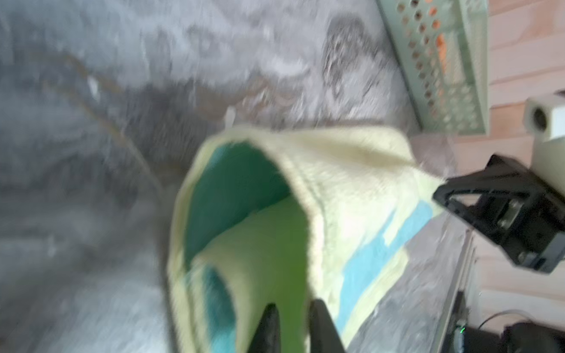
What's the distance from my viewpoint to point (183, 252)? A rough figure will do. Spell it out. Thirteen centimetres.
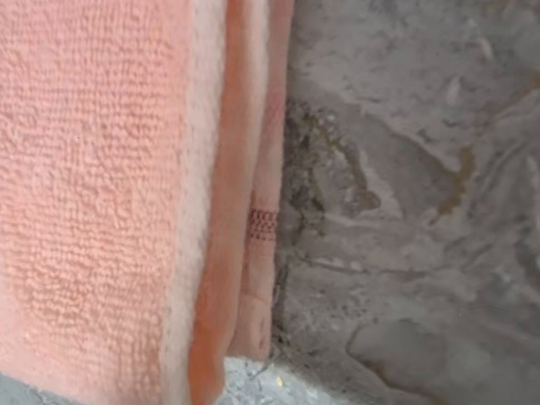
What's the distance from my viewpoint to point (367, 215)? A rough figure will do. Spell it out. Eleven centimetres.
